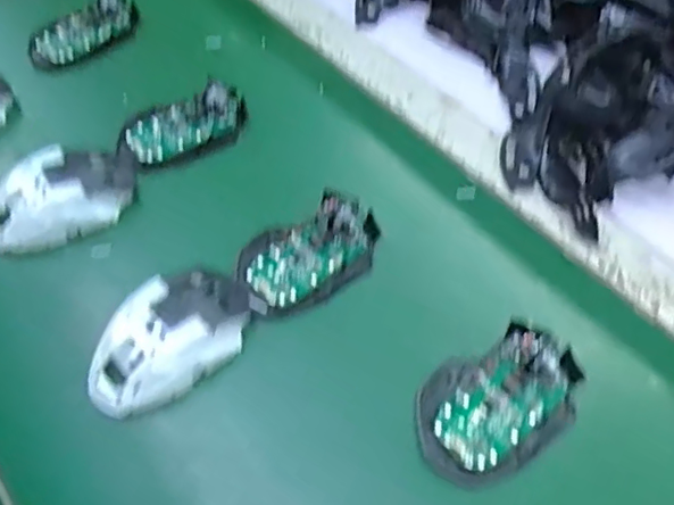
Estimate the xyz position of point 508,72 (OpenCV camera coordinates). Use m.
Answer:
(0.158, -0.167, 0.604)

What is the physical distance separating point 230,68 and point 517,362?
37.3 centimetres

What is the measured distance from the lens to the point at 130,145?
537mm

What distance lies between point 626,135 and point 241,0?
0.40 meters

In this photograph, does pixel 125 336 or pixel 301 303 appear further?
pixel 301 303

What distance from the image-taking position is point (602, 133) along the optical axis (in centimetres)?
54.8

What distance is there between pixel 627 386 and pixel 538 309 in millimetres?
76

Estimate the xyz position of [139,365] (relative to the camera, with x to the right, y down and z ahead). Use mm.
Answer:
(-126, 72, 412)

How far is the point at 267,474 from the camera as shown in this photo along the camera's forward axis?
400 mm

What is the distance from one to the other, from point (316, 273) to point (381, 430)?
12.0 centimetres

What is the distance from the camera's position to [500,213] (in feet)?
1.72

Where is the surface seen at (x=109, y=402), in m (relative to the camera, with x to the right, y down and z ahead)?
(-0.144, 0.094, 0.411)

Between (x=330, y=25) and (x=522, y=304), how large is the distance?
352mm

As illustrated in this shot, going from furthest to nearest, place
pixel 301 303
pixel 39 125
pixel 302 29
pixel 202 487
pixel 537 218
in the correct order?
pixel 302 29 → pixel 39 125 → pixel 537 218 → pixel 301 303 → pixel 202 487

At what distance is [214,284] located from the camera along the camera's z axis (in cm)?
45.4

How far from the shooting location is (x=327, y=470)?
402mm

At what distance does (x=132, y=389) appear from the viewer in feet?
1.35

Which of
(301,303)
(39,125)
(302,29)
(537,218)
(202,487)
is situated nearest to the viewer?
(202,487)

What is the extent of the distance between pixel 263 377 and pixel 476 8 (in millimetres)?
424

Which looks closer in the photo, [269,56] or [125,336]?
[125,336]

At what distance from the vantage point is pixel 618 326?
46.1 centimetres

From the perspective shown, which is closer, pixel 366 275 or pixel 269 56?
pixel 366 275

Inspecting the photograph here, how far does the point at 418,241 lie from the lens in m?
0.50
